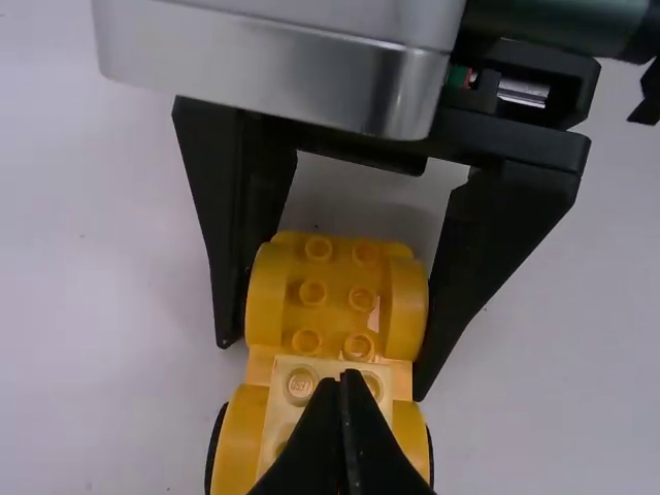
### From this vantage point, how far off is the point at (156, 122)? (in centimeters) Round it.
19 centimeters

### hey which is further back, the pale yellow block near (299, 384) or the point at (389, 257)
The point at (389, 257)

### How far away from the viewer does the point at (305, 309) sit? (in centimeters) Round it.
12 centimeters

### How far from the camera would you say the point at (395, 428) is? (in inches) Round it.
4 inches

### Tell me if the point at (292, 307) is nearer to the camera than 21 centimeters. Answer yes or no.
Yes

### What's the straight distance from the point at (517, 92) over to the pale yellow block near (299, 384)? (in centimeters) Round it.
9 centimeters

